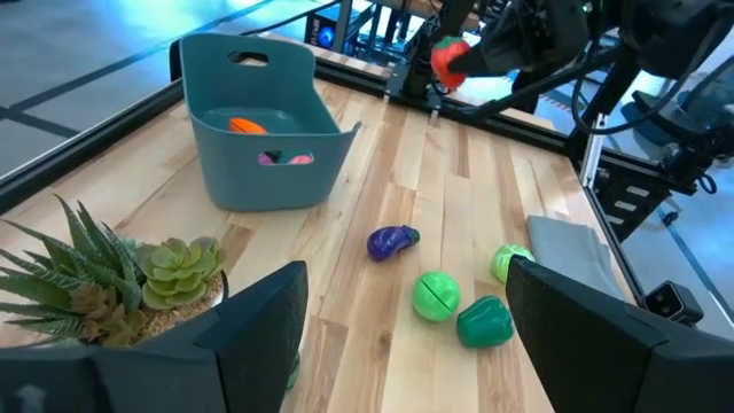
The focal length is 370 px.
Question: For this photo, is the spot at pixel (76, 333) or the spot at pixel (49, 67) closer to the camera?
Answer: the spot at pixel (76, 333)

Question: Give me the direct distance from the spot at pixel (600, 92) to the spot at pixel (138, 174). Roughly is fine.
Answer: 82 cm

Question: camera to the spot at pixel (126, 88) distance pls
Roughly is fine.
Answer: 219 cm

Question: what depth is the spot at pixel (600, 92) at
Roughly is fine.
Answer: 74 cm

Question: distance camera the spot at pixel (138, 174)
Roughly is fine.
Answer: 45 cm

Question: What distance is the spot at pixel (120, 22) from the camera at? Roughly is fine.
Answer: 286 cm

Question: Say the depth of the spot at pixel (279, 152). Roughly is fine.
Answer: 40 cm

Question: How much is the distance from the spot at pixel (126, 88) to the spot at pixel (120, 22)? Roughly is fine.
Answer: 111 cm

